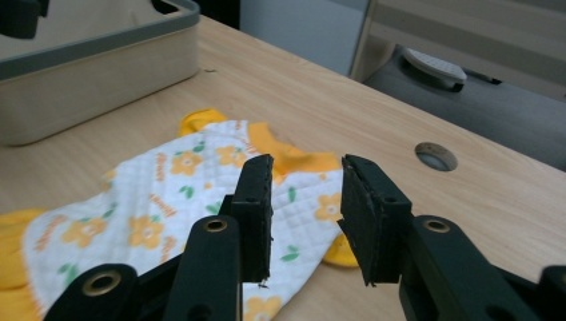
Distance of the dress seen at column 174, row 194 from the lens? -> Around 0.246 m
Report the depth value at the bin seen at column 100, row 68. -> Around 0.298 m
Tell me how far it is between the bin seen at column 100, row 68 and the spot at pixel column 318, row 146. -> Around 0.244 m
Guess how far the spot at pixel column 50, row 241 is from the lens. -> Around 0.203 m
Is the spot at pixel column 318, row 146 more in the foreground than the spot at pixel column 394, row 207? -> No
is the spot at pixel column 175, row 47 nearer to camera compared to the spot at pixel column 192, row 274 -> No
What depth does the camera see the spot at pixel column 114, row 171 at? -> Around 0.244 m
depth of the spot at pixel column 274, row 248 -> Around 0.224 m
